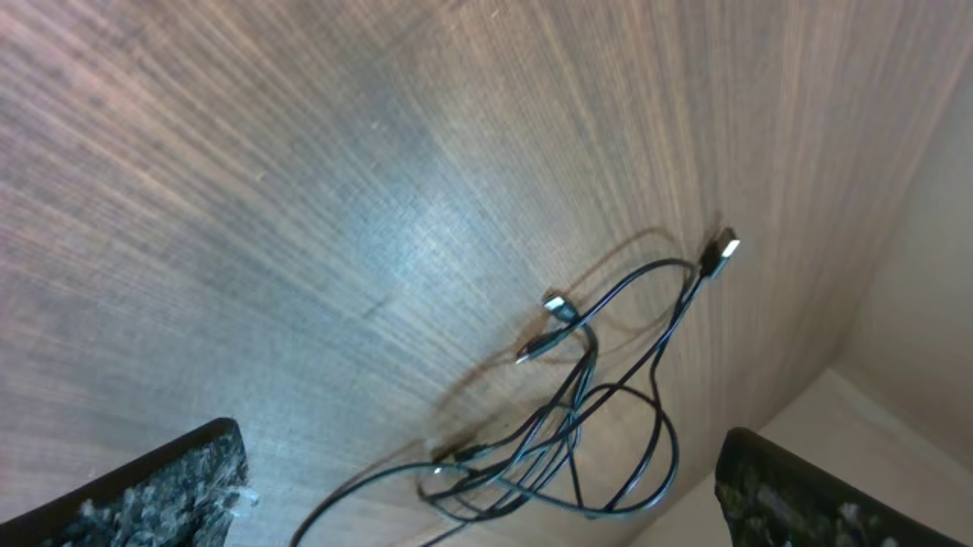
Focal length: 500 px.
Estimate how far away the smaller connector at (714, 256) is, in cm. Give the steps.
True span ~ 3.2 cm
Edges: (701, 276), (732, 231)
Span in the image = sqrt((732 - 701)**2 + (276 - 231)**2) = 55 px
Distance from the camera = focal length * true span / span in the image = 500 * 3.2 / 55 = 29.1 cm
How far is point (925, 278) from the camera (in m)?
0.523
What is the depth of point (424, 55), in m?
0.130
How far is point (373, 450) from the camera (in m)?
0.231
